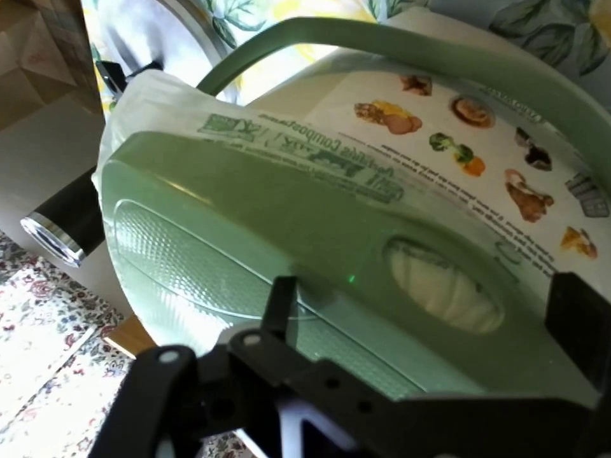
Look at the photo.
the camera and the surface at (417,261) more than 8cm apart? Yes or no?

yes

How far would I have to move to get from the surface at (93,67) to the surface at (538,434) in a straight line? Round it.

149cm

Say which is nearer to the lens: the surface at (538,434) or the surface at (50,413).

the surface at (538,434)

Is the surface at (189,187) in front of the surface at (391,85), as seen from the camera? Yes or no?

yes

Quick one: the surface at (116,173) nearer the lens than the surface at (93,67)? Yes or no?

yes

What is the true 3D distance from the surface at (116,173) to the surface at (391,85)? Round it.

12cm

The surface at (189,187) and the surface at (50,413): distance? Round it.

147cm

